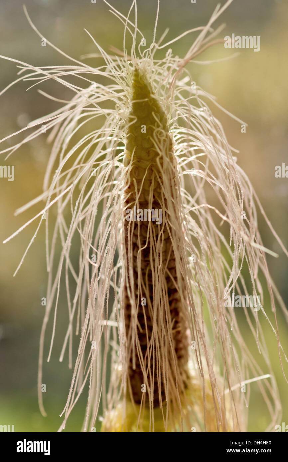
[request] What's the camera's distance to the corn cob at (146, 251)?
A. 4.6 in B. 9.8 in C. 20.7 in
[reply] B. 9.8 in
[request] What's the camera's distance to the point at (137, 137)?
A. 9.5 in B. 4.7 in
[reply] A. 9.5 in
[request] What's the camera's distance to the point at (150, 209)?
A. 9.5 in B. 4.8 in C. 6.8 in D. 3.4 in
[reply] A. 9.5 in
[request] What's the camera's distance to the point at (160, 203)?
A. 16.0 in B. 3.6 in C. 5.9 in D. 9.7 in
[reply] D. 9.7 in
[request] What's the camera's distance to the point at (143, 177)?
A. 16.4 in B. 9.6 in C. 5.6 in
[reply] B. 9.6 in
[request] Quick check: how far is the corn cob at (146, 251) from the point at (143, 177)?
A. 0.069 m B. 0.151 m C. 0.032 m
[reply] C. 0.032 m
